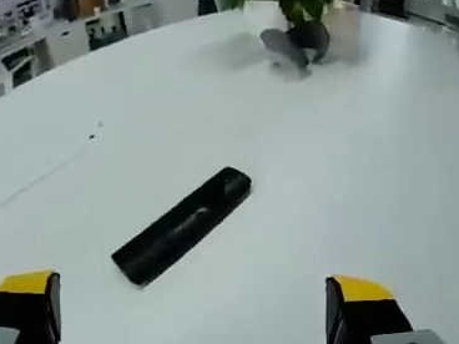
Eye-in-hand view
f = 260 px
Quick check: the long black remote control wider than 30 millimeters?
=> yep
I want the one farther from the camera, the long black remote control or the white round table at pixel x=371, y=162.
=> white round table
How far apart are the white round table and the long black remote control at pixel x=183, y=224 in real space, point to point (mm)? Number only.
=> 229
